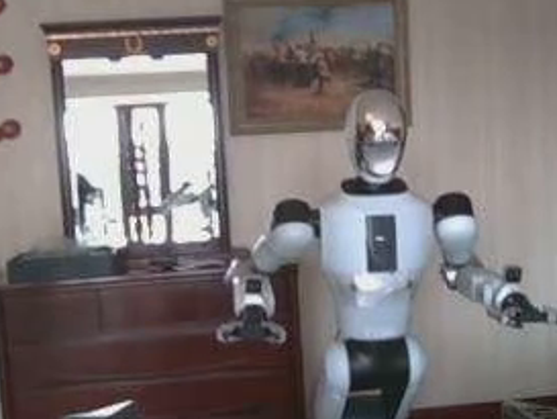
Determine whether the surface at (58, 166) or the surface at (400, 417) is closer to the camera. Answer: surface at (400, 417)
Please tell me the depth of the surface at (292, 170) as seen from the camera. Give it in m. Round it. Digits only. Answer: 3.6
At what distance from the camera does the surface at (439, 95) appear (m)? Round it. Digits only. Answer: 3.6
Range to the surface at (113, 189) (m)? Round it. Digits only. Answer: 3.4
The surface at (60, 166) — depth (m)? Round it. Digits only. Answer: 3.4
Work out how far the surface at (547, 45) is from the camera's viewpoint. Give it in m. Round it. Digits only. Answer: 3.6
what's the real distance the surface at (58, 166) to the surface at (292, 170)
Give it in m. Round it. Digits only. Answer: 1.0
